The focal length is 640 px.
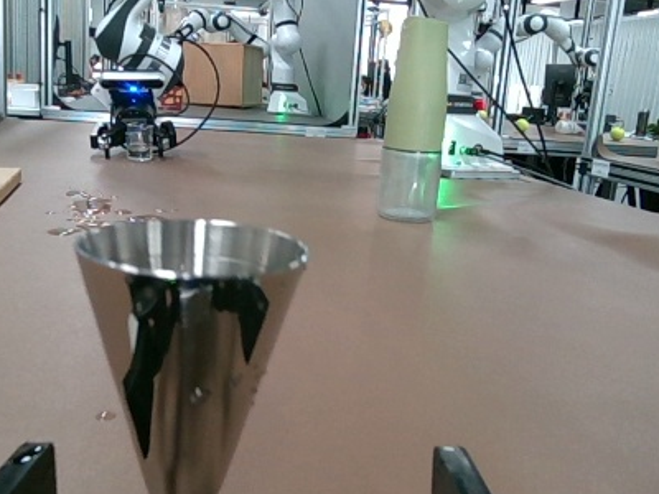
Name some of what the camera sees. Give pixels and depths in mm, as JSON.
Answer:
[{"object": "metal jigger", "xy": [188, 382], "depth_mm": 126}]

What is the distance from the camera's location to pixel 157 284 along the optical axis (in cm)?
11.6

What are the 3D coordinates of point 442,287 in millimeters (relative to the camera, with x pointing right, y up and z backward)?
(88, -31, -513)

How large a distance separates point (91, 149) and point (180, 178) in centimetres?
37.9

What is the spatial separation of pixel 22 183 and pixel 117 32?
0.527m

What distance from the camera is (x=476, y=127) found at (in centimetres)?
123.3

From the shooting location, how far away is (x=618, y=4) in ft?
6.447

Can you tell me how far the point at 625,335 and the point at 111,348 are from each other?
39.9cm

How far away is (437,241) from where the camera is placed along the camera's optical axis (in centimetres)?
67.0

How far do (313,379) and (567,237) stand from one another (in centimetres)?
50.2

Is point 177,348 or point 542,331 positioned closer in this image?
point 177,348

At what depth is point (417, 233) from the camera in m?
0.708

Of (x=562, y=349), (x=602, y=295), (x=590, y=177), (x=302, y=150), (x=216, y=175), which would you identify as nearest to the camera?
(x=562, y=349)

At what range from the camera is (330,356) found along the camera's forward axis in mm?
363

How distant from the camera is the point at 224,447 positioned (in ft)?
0.462

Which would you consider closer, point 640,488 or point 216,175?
point 640,488

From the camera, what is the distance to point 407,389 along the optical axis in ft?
1.095

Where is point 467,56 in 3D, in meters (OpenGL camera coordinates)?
(0.259, 0.361, -1.210)
